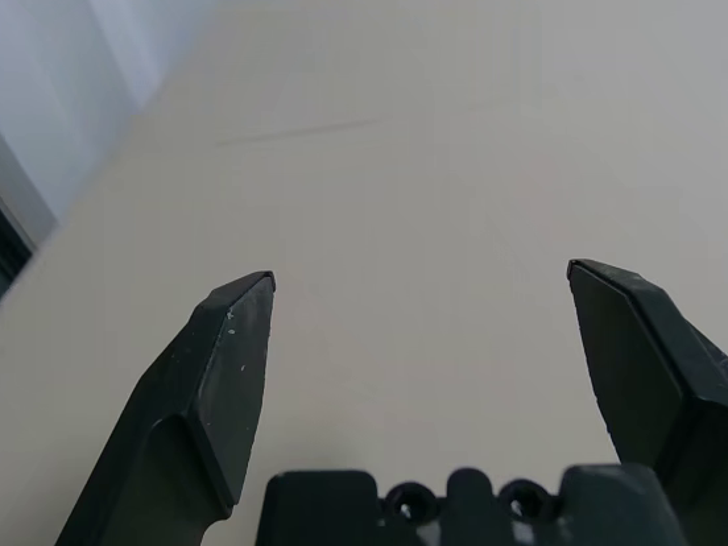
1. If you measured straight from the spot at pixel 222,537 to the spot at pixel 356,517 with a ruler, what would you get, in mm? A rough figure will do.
180 millimetres.
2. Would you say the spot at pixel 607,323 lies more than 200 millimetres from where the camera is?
No.
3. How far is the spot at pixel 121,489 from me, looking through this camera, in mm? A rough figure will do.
71 millimetres.
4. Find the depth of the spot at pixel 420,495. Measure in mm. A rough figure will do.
64 millimetres.
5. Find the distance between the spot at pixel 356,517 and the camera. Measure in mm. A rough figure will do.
61 millimetres.
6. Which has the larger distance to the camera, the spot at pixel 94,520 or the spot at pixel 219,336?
The spot at pixel 219,336.
